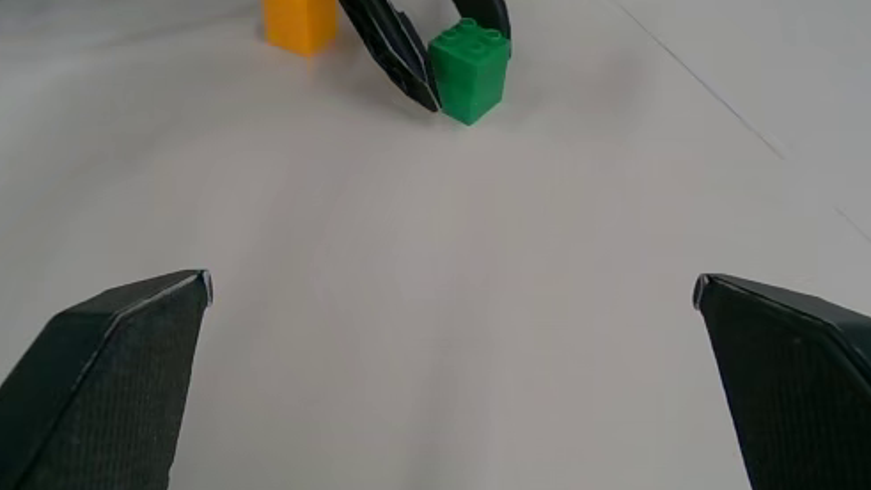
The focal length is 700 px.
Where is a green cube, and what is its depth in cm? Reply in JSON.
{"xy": [469, 57], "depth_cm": 33.3}
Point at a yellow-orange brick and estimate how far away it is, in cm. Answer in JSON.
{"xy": [300, 6], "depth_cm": 36.6}
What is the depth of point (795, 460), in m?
0.077
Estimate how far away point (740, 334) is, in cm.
9.0
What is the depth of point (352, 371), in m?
0.256
